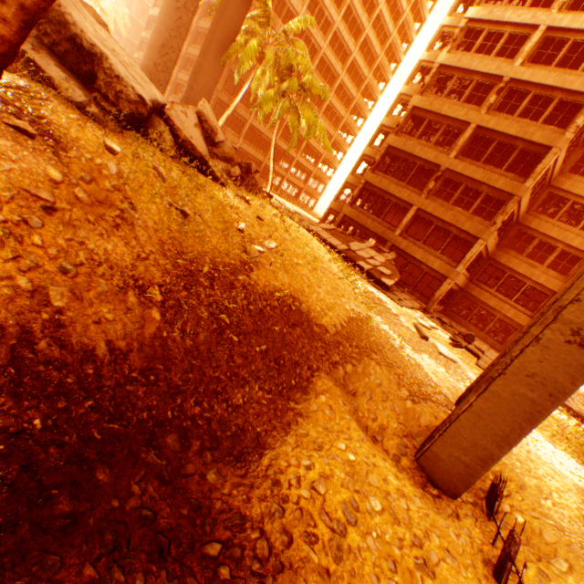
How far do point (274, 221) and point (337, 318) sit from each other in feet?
13.7

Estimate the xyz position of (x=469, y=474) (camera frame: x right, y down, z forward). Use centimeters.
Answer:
(396, 406, 651)

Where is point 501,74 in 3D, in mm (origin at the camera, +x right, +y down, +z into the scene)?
(13212, -13730, 18422)

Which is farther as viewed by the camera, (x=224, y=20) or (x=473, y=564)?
(x=224, y=20)

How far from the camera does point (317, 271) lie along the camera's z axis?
10.2 meters

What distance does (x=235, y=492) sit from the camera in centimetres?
441

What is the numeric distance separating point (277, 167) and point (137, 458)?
43.8 metres

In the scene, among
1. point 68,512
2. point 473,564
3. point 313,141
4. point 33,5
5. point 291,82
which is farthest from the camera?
point 313,141

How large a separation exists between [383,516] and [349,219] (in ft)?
70.3

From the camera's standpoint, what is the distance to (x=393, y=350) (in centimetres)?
996

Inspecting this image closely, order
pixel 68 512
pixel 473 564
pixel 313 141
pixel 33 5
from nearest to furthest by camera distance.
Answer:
pixel 68 512
pixel 33 5
pixel 473 564
pixel 313 141

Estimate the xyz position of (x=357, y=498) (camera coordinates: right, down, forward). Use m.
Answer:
(1.17, 3.70, 5.23)

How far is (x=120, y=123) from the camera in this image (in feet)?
18.9

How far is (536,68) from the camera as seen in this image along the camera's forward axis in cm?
1758

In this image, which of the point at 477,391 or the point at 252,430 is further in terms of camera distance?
the point at 477,391

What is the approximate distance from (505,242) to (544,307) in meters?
16.4

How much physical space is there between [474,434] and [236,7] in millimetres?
25600

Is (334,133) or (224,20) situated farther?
(334,133)

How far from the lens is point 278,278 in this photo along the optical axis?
322 inches

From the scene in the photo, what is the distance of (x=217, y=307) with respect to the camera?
20.2 ft

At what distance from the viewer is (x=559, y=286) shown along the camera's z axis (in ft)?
64.8

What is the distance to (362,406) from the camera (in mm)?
8055

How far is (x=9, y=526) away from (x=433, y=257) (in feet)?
70.6
